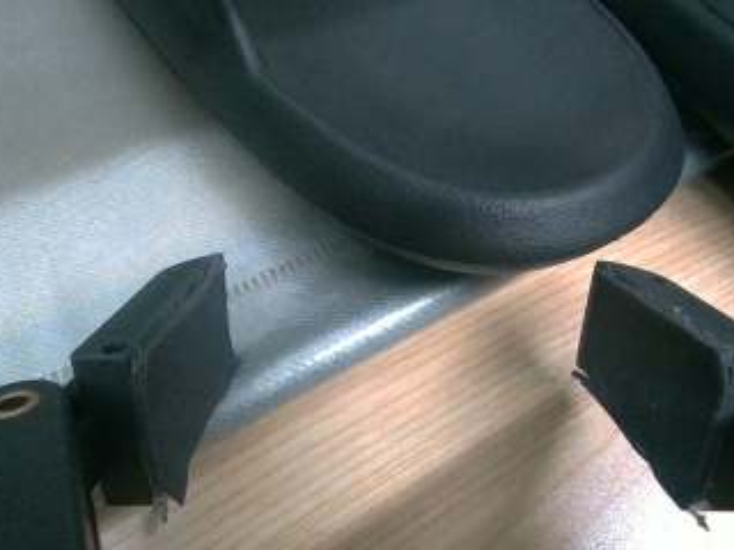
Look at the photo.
> Pixel (615, 448) — depth? Answer in centimeters.
10.2 cm
> Which lies at a shorter distance from the camera: pixel (274, 218) or pixel (388, 427)?
Pixel (388, 427)
> Give the 3D distance separating pixel (264, 234) and pixel (583, 344). Answer in centimeters.
7.5 cm
> Quick one: depth of pixel (264, 234)? Answer in centimeters.
12.1 cm
> What's the range from the camera to pixel (457, 85)? Answer in centimeters.
10.7 cm
> distance from camera to pixel (361, 154)? Answer in centimeters.
9.4 cm
